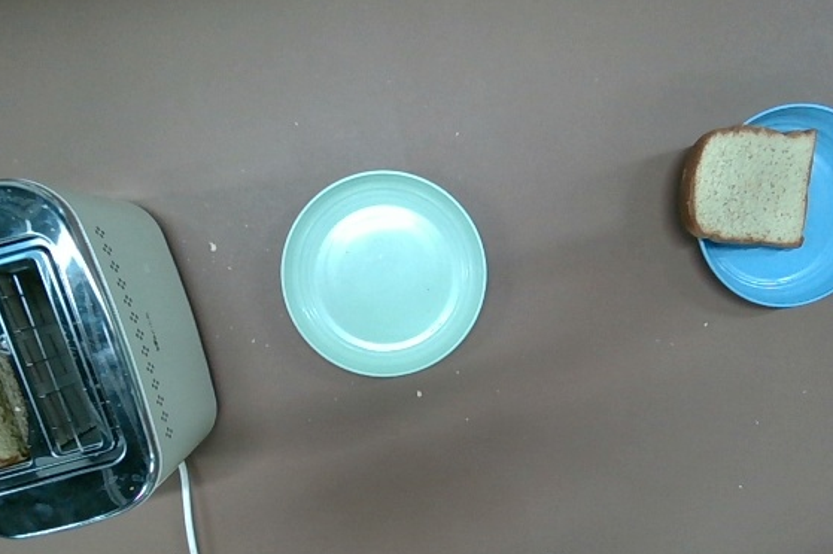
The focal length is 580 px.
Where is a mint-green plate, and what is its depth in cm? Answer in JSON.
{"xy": [383, 273], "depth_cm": 57.8}
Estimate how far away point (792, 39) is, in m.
0.57
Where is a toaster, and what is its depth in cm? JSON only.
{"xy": [69, 277], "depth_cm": 39.1}
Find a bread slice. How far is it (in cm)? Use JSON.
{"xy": [744, 186], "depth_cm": 54.9}
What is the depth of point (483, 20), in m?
0.55
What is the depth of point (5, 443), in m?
0.40
